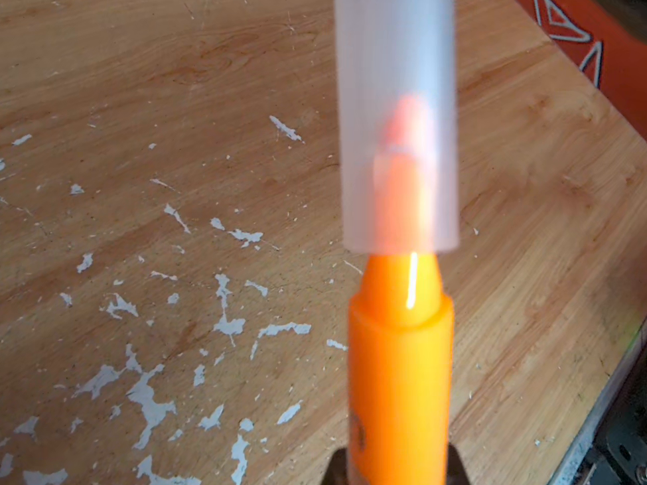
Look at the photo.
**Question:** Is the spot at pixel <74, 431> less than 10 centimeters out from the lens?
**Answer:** No

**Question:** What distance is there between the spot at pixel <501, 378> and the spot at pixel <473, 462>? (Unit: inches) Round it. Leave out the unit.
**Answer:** 2

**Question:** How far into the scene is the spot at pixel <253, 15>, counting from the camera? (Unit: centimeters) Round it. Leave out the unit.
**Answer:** 39

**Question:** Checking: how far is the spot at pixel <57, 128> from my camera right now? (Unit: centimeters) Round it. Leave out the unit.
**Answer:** 30

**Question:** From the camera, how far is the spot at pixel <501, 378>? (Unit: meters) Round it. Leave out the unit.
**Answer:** 0.30

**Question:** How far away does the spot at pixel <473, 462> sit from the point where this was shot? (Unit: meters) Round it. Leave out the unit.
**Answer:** 0.28

